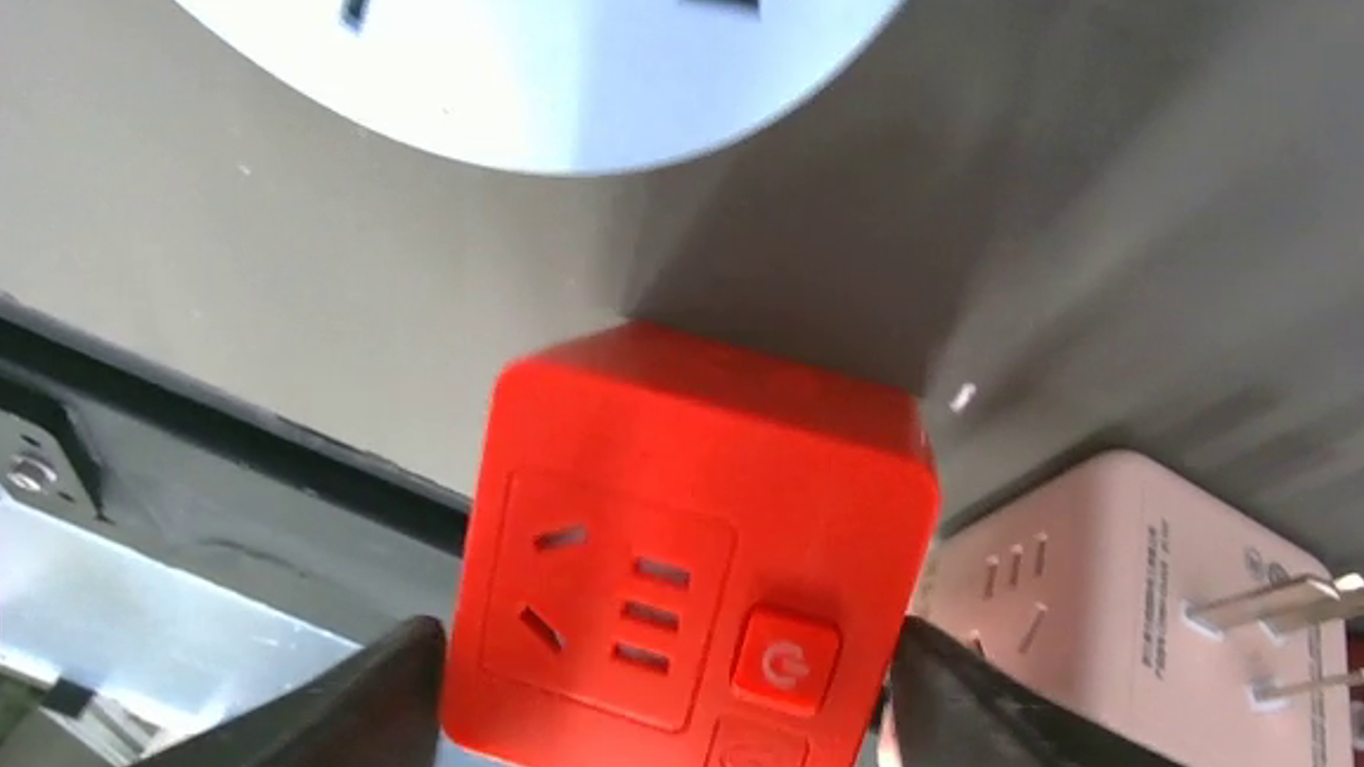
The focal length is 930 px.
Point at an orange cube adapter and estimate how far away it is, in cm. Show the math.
Location: (704, 514)
Edge pixels: (471, 514), (895, 635)
Apparent span = √((895 − 471)² + (635 − 514)²) = 441 px
True span ≈ 5.9 cm
Distance = focal length × true span ÷ apparent span = 930 × 5.9 ÷ 441 = 12.4 cm
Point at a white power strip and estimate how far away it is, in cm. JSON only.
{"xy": [1083, 585], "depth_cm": 14.6}
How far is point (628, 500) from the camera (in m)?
0.12
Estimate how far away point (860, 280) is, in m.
0.15
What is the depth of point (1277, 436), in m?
0.15
